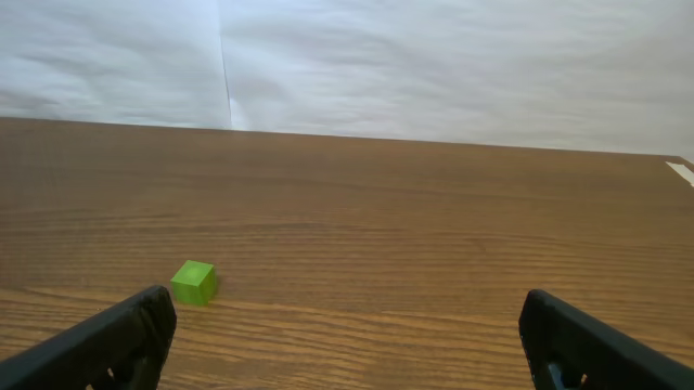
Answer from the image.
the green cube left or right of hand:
left
